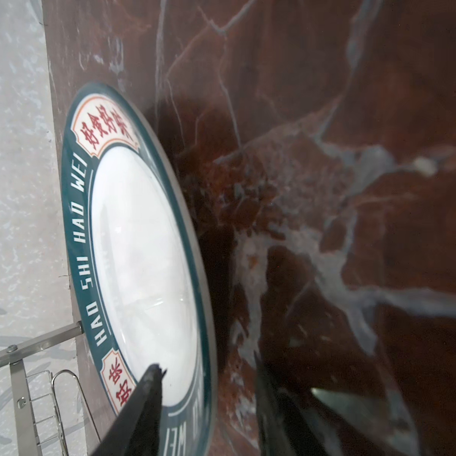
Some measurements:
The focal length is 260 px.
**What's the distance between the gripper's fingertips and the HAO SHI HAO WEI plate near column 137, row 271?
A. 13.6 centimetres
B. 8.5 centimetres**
B

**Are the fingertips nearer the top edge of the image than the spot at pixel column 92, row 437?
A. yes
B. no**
A

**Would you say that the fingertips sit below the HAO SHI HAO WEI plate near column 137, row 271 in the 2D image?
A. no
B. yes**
B

